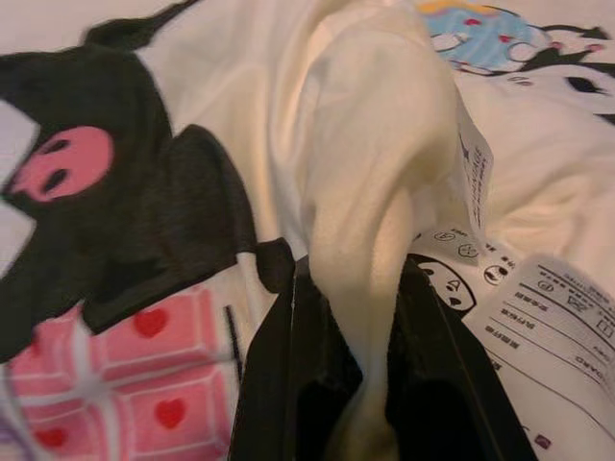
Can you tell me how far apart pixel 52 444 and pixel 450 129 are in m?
0.134

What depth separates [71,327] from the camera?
109 mm

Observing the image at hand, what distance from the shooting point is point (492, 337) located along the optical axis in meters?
0.106

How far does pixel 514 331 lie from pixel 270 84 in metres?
0.107

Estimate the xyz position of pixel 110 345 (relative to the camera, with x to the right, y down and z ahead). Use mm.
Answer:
(-54, 32, 106)

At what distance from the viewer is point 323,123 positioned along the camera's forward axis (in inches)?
3.17

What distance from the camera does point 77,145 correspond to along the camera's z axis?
0.481ft

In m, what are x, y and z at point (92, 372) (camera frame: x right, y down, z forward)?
(-0.059, 0.040, 0.105)

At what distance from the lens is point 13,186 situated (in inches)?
5.57

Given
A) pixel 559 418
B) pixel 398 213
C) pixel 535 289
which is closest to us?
pixel 398 213

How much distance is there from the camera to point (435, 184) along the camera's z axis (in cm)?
7.9

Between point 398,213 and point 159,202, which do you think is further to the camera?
point 159,202

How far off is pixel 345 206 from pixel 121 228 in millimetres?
90

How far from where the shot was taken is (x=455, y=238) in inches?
4.67

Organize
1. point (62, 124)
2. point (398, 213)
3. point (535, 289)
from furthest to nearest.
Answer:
1. point (62, 124)
2. point (535, 289)
3. point (398, 213)

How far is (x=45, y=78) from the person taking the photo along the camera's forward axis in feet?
0.546

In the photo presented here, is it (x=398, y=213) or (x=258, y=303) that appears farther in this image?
(x=258, y=303)

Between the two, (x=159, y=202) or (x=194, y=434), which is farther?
(x=159, y=202)

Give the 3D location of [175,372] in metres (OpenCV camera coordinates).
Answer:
(-0.036, 0.039, 0.104)

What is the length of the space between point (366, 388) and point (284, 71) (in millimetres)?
103

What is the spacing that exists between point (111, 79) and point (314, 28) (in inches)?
3.37

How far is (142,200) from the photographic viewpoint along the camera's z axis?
0.127 metres

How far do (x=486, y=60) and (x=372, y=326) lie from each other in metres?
0.315
